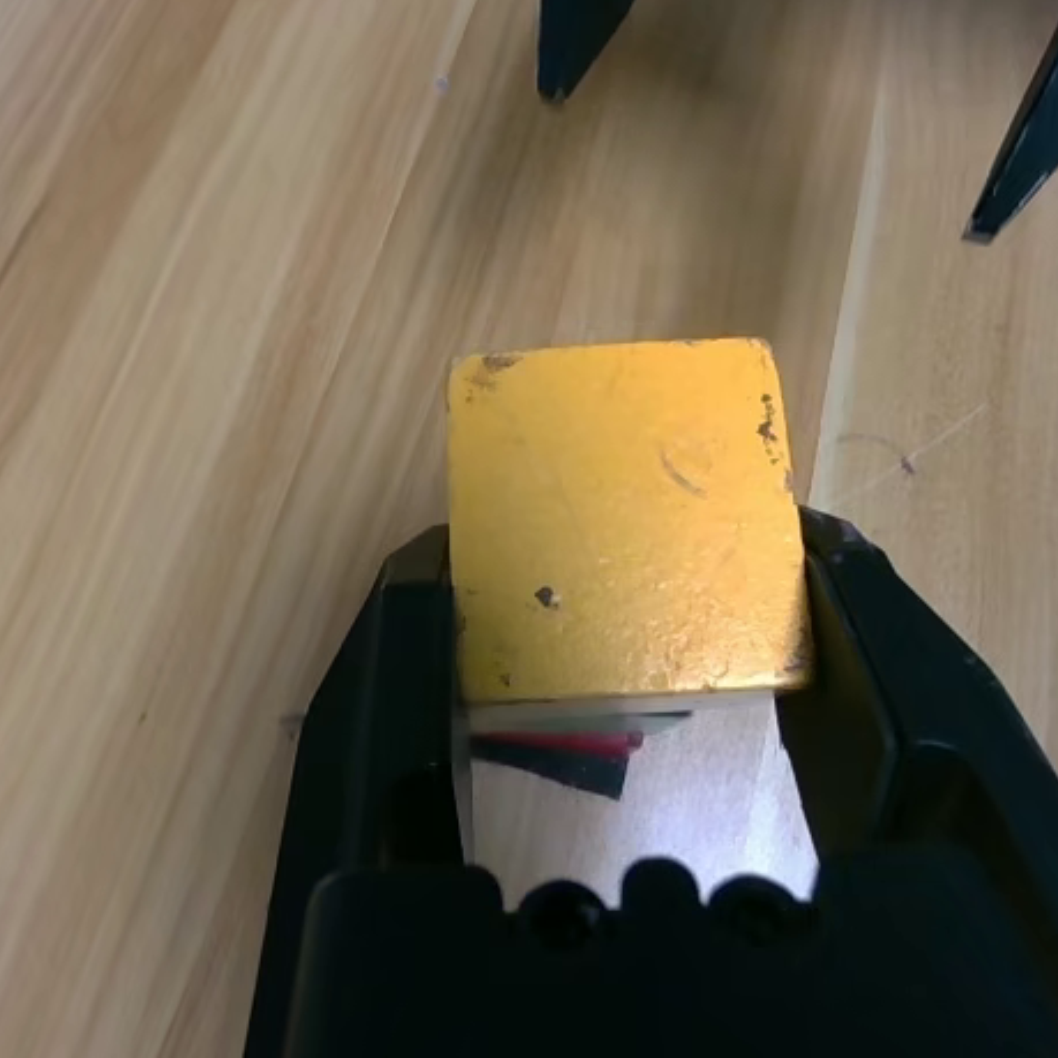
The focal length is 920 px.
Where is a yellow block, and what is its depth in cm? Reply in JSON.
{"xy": [628, 517], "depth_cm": 10.6}
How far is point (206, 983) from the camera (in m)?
0.213
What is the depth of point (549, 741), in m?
0.228
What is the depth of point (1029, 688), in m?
0.234
